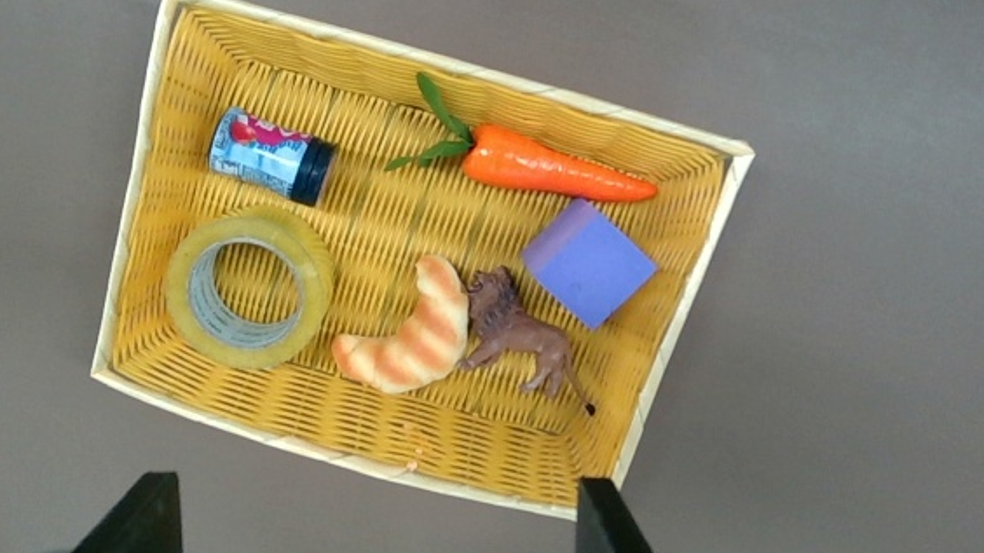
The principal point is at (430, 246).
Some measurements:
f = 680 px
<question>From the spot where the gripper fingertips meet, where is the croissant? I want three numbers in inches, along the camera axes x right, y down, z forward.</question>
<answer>(-0.1, 0.9, 13.0)</answer>
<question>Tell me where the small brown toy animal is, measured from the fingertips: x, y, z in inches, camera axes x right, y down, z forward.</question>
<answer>(2.6, -0.1, 12.9)</answer>
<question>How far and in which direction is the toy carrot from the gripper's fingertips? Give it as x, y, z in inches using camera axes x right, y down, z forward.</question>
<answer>(2.5, -4.8, 11.8)</answer>
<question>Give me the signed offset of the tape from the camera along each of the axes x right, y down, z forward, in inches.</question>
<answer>(-5.2, 2.7, 19.0)</answer>
